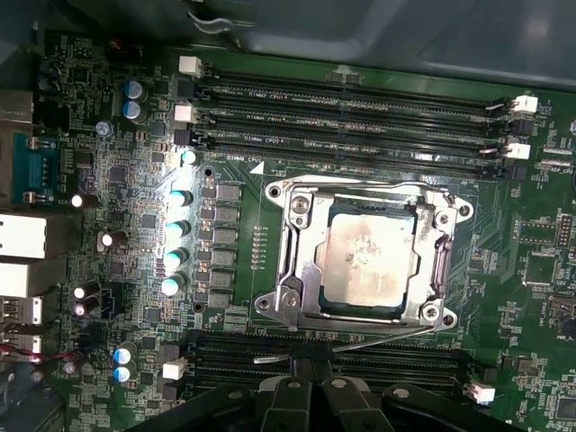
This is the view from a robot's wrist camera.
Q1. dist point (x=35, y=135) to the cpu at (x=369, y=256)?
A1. around 16.8 centimetres

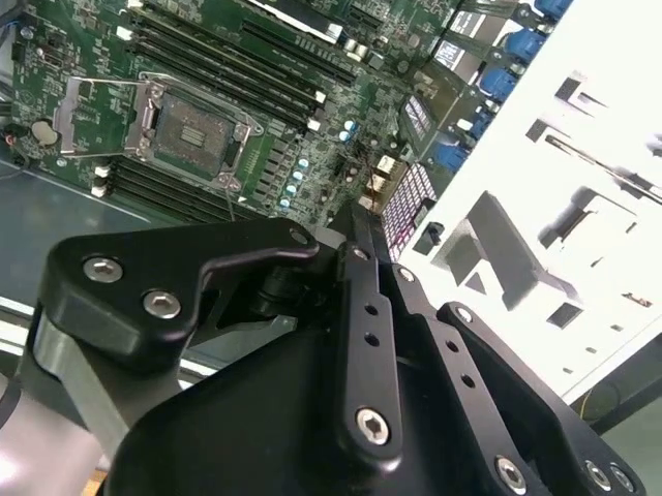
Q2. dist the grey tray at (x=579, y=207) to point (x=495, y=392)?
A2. around 33.5 centimetres

